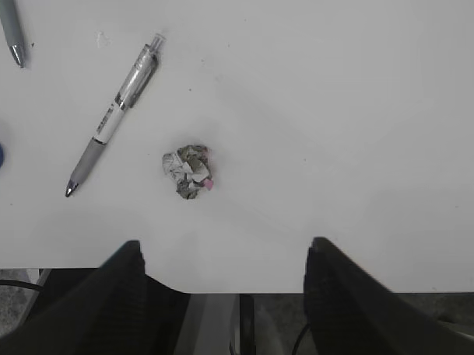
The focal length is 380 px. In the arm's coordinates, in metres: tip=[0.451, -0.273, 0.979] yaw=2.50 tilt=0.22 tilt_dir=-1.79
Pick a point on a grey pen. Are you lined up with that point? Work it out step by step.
Grey pen: at (144, 67)
Spot straight below the gripper: (239, 148)
Gap right in the picture ≈ -0.072 m
Gap up in the picture ≈ 0.062 m
Picture right, in the arm's axes = (cos(yaw), sin(yaw)) = (cos(2.50), sin(2.50)) = (-0.801, 0.598)
Picture up, in the arm's axes = (-sin(yaw), cos(yaw)) = (-0.598, -0.801)
Move = gap right × picture right + gap up × picture up = -0.072 × (-0.801, 0.598) + 0.062 × (-0.598, -0.801) = (0.021, -0.093) m
Goal = tip + move = (0.451, -0.273) + (0.021, -0.093) = (0.472, -0.366) m
Distance to move = √(0.021² + (-0.093)²) = 0.095 m
Lined up (within 0.02 m)? 0.095 ≥ 0.02, so no
